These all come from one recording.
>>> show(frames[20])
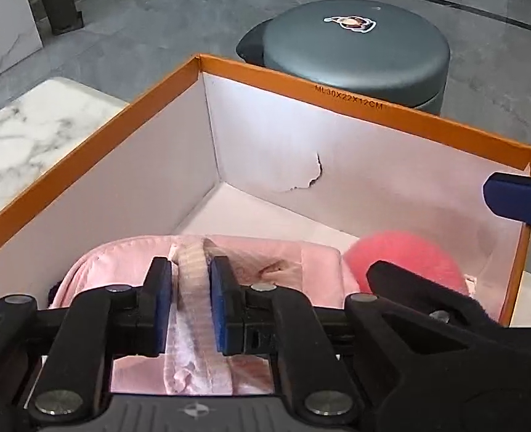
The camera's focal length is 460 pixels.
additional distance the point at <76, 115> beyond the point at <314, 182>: 13.7 centimetres
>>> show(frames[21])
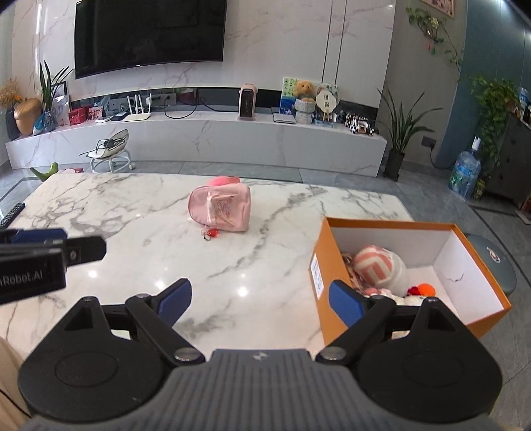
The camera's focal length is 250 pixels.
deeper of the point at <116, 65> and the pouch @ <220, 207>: the point at <116, 65>
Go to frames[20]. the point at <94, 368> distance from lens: 6.9 centimetres
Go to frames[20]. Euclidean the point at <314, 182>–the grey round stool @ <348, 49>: 27.4 centimetres
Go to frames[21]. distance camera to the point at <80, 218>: 47.8 centimetres
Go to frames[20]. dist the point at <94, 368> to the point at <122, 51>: 149.5 centimetres
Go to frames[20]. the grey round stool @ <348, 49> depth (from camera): 50.9 centimetres
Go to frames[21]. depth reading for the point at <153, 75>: 147.9 centimetres
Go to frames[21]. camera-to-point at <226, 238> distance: 47.9 centimetres
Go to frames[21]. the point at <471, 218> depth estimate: 147.4 centimetres
